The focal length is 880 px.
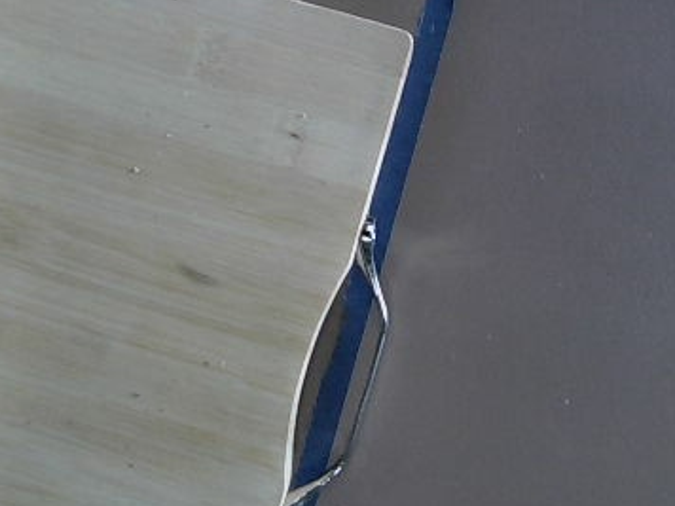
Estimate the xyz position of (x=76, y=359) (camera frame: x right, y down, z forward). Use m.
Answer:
(-0.092, 0.037, 0.315)

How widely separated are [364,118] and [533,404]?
0.118m

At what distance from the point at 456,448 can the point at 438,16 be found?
0.153m

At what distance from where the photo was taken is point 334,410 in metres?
0.320

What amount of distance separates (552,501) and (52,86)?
230 mm

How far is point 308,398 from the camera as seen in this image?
12.59 inches

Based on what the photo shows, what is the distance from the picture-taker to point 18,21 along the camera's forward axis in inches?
11.89

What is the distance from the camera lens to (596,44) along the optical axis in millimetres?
296

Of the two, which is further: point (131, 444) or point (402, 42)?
point (131, 444)

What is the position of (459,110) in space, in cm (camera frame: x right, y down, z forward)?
(4.3, -5.0, 30.3)

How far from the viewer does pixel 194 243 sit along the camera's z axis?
306 mm

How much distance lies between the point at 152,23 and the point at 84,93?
34 millimetres

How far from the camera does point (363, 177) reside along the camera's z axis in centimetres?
29.9

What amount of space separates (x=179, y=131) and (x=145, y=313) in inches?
2.56

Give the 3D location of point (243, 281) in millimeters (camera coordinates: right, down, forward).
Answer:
(-33, 10, 306)

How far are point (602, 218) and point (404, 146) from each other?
0.240 ft

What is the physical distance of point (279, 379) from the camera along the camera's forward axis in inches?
12.22

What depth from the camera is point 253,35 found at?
0.972 ft

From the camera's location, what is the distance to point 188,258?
0.307 meters

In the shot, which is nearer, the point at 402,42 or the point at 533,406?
the point at 402,42
